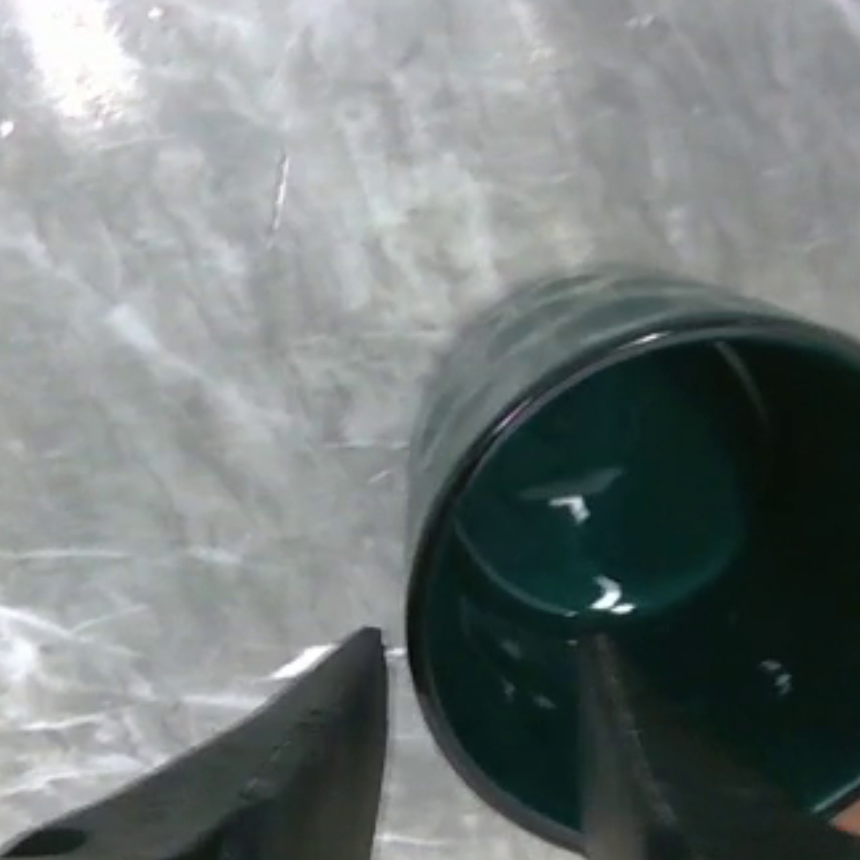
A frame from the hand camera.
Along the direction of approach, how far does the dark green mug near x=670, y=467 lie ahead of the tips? approximately 3 inches
